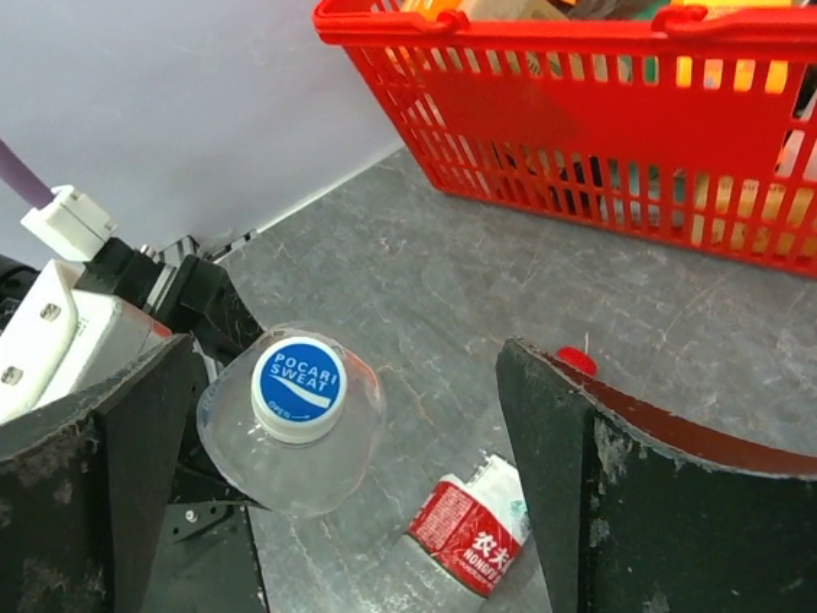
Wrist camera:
Question: Relative to the red basket located at (x=641, y=129), is the camera's pointing error a rightward one? Format: JSON
Answer: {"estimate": "no"}

Question: In the camera's view, would moving the gripper a little to the right bring it sideways nearer to the bottle located at (x=467, y=532)? Format: JSON
Answer: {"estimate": "yes"}

Question: Which vertical edge of the frame is not the closest one to the red basket located at (x=641, y=129), left or right? Format: JSON
Answer: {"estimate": "left"}

